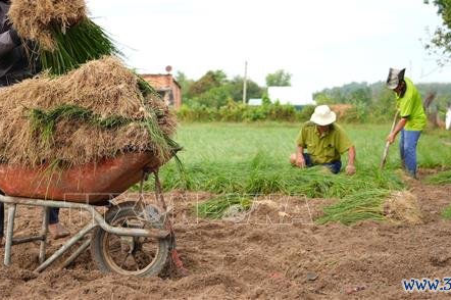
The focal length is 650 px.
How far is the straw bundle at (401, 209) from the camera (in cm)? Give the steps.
Opposite edges: (381, 208), (420, 208)
Physical size ≈ 29.8 cm
Apparent size = 420 - 381 = 39 px
Distance = focal length · physical size / apparent size = 650 · 29.8 / 39 = 496.7 cm
